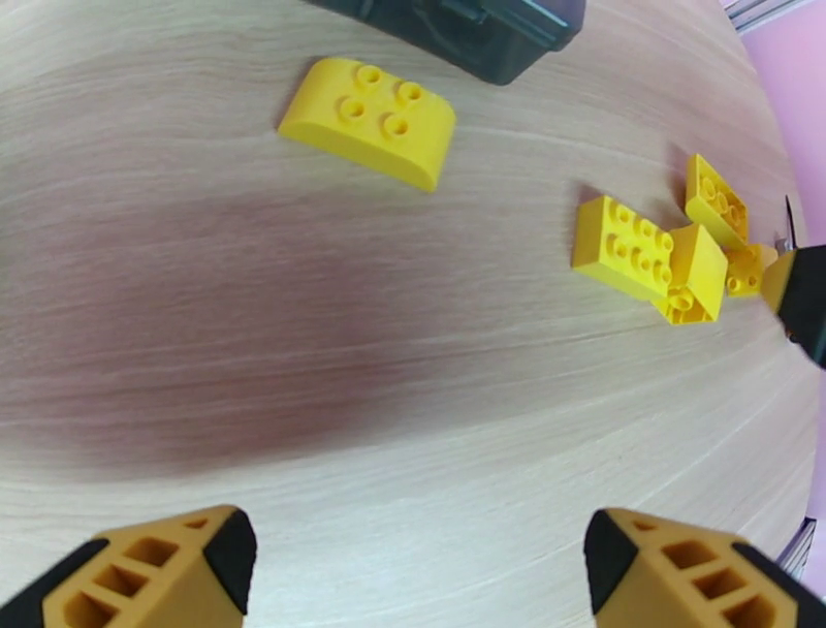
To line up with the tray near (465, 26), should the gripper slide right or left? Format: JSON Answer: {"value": "right"}
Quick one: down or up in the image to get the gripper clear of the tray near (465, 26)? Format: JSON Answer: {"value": "down"}
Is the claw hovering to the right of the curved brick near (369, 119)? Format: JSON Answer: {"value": true}
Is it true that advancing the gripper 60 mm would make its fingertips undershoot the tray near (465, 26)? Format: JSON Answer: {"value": true}
